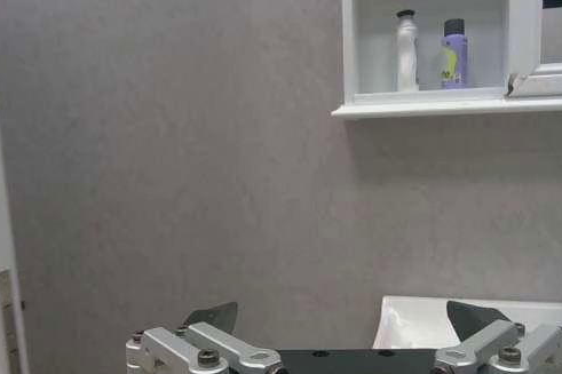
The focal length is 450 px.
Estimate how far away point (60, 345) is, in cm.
116.1
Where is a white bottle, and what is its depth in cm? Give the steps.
Location: (408, 84)
Endpoints: (408, 9), (408, 90)
Apparent size = 90 - 9 = 81 px
True size ≈ 14.5 cm
Depth = focal length × true size / apparent size = 450 × 14.5 / 81 = 80.6 cm
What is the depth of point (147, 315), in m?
1.084
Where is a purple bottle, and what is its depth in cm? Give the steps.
Location: (453, 76)
Endpoints: (454, 18), (454, 88)
Apparent size = 88 - 18 = 70 px
True size ≈ 11.9 cm
Depth = focal length × true size / apparent size = 450 × 11.9 / 70 = 76.5 cm
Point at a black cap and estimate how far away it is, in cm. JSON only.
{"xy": [453, 26], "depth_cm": 76.1}
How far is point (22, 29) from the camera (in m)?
1.050
